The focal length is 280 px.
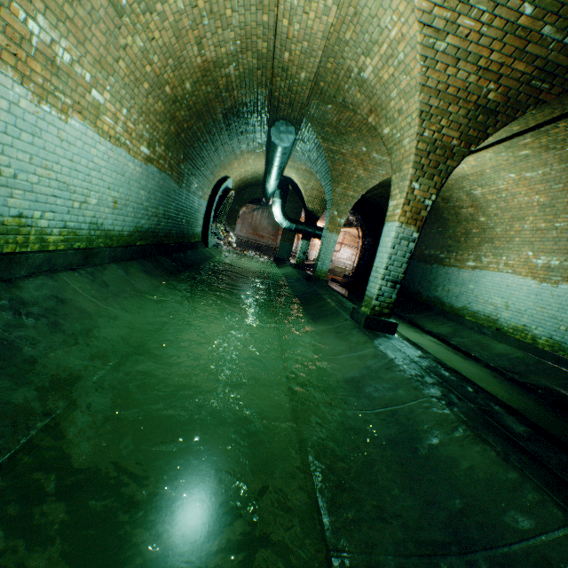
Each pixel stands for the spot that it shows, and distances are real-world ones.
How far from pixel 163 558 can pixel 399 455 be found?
166 centimetres

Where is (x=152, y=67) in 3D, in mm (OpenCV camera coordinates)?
(-1990, -3277, 4289)

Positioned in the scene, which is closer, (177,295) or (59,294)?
(59,294)

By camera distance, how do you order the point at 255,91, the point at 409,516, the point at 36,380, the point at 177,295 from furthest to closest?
the point at 255,91, the point at 177,295, the point at 36,380, the point at 409,516

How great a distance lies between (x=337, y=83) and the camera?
5.44 metres

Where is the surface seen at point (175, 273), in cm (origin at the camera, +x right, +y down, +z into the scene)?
(-254, -24, 664)

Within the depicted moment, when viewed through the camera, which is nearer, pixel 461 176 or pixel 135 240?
pixel 135 240

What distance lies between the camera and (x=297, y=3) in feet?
12.8

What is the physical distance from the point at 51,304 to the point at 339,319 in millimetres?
4268

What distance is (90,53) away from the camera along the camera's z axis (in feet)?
10.5

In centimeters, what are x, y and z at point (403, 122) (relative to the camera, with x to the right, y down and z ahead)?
(189, -257, 450)

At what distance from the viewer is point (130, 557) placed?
1.26 metres

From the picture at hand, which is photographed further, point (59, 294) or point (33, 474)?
point (59, 294)

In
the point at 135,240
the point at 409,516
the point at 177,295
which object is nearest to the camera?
the point at 409,516

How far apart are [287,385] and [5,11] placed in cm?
408

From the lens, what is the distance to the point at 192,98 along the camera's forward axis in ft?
19.0

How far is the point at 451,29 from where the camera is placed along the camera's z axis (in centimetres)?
341

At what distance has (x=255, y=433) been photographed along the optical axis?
2275 mm

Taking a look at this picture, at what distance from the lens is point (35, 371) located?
2.09 metres

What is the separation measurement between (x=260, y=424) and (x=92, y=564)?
4.41ft

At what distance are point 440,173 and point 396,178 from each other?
0.69m

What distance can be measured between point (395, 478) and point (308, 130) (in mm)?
8276

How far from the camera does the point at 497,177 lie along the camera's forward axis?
25.1 feet
